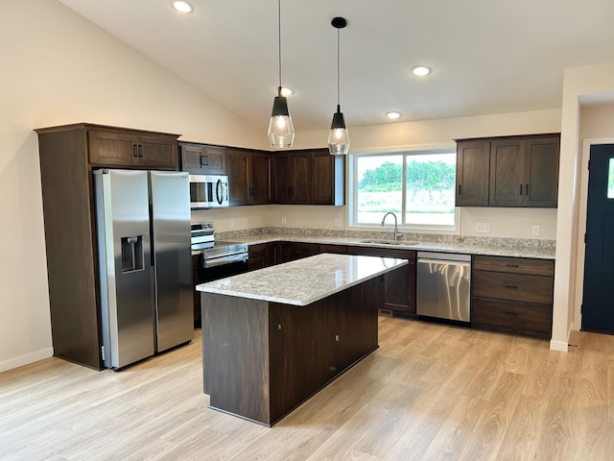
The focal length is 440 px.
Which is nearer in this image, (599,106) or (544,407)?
(544,407)

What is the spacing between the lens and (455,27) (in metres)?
3.55

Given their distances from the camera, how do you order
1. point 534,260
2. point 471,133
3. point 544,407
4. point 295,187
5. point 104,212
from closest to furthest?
1. point 544,407
2. point 104,212
3. point 534,260
4. point 471,133
5. point 295,187

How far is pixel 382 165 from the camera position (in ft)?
19.6

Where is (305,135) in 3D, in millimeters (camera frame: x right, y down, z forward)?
(-21, -1379, 6410)

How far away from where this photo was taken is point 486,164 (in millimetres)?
4793

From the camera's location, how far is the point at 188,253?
440 cm

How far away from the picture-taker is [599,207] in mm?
4609

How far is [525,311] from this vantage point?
4473mm

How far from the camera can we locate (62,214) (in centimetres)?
389

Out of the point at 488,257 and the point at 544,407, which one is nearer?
the point at 544,407

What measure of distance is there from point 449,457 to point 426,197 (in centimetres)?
364

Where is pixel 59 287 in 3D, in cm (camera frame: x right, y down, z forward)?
(-228, 53, 405)

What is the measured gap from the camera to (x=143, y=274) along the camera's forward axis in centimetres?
394

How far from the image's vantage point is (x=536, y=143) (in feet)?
14.8

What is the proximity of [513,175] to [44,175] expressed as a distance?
4619mm

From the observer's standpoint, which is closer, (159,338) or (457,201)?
(159,338)

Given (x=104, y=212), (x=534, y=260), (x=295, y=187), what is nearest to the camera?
(x=104, y=212)

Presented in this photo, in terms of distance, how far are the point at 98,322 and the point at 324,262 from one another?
203 cm

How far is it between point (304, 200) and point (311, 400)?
3.36m

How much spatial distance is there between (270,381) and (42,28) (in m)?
3.67

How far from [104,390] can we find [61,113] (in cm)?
254

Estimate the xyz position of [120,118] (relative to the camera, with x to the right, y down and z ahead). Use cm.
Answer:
(-195, -117, 459)
